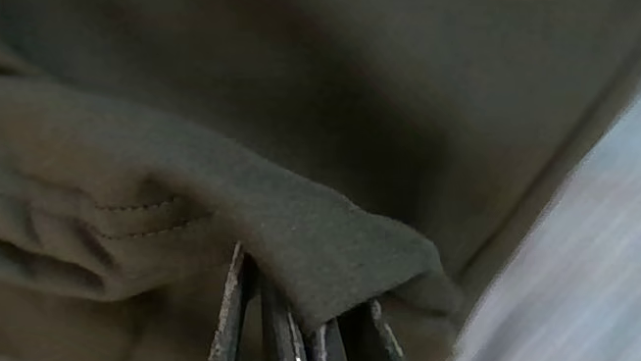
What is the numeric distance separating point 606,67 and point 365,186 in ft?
0.262

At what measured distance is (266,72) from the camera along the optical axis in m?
0.210

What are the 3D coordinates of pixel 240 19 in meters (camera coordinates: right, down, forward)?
(-0.027, -0.052, 0.208)

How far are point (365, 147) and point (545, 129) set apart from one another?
0.054 meters

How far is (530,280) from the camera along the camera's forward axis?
225 millimetres

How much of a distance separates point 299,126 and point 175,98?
43mm

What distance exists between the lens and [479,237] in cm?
20.8

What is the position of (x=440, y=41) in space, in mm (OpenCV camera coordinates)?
(35, -42, 203)

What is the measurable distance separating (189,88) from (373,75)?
0.201 feet

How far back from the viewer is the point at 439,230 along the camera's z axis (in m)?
0.206

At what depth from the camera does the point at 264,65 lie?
0.210 metres

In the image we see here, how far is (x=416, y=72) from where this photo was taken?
0.654 ft

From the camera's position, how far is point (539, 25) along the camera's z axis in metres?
0.206

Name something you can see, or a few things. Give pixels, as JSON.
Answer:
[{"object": "hem", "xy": [334, 251]}]

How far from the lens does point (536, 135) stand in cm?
20.3
